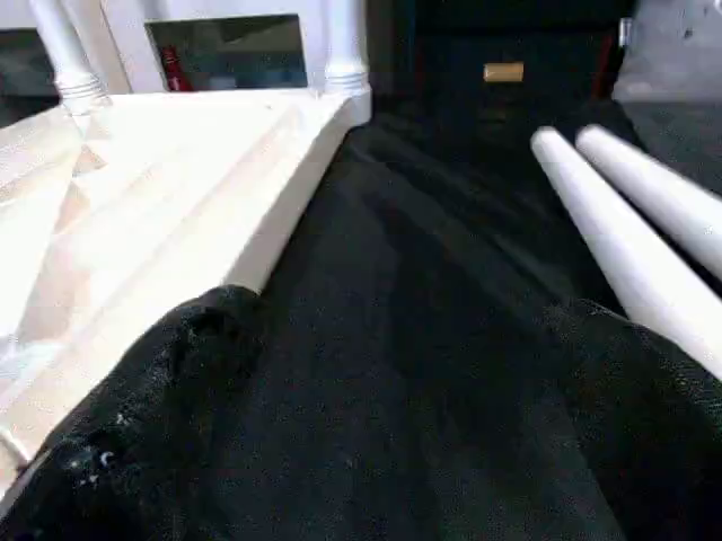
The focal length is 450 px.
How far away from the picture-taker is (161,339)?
0.240 ft

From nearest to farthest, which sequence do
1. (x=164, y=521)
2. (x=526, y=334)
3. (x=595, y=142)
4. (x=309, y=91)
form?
(x=164, y=521)
(x=526, y=334)
(x=595, y=142)
(x=309, y=91)

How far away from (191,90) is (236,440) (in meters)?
0.669

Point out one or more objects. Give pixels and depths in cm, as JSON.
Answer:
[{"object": "loose legs", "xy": [617, 218], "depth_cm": 24.1}]

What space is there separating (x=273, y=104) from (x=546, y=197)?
32.9 cm

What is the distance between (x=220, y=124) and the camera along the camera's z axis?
512mm

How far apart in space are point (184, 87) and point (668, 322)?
0.738 metres

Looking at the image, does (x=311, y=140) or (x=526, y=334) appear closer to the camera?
(x=526, y=334)

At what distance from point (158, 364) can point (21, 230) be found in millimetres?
357

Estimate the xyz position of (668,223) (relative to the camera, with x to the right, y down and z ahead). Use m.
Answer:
(0.188, -0.032, 0.267)

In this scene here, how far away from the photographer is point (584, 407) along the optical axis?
0.082 meters

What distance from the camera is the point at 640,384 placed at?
0.232 ft

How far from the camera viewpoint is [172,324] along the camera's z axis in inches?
3.03

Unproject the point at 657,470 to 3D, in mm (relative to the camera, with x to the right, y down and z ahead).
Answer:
(45, 30, 66)

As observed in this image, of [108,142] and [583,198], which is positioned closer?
[583,198]

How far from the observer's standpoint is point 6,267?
0.292m

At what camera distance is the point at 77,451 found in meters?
0.055

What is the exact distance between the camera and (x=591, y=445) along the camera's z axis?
7.9 cm
